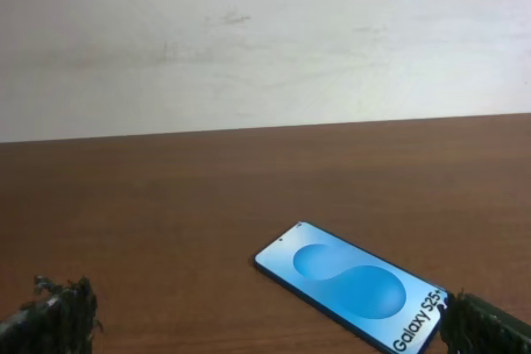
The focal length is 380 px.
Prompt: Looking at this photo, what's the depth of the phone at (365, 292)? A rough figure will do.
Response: 12 inches

